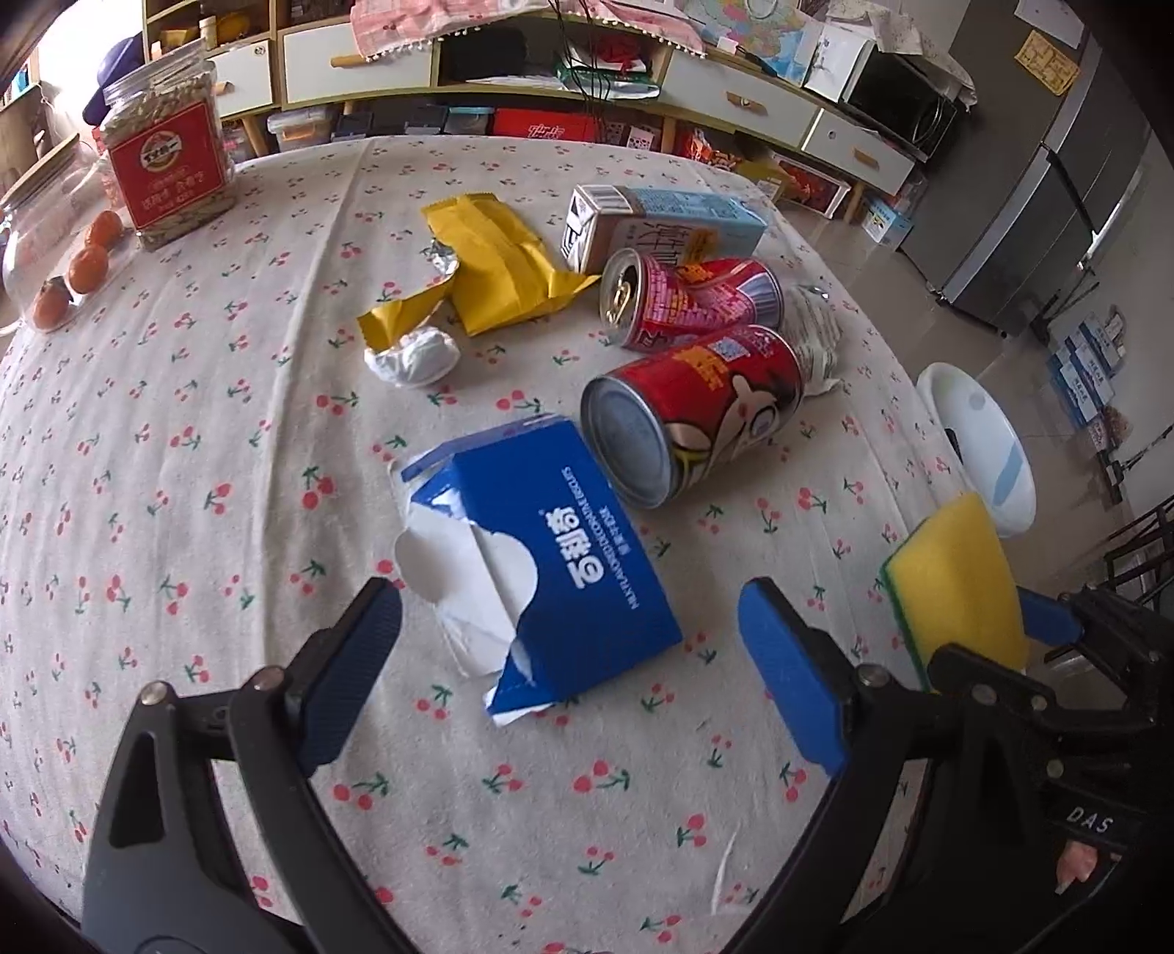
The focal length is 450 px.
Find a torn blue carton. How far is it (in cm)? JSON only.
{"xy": [558, 573], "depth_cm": 13.7}
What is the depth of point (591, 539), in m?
0.14
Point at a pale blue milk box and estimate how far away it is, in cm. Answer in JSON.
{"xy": [661, 224], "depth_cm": 21.3}
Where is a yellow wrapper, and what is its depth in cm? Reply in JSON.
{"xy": [492, 272], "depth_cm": 20.8}
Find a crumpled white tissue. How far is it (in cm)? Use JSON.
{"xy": [415, 357], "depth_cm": 16.4}
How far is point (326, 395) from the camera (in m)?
0.17
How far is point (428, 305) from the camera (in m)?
0.19
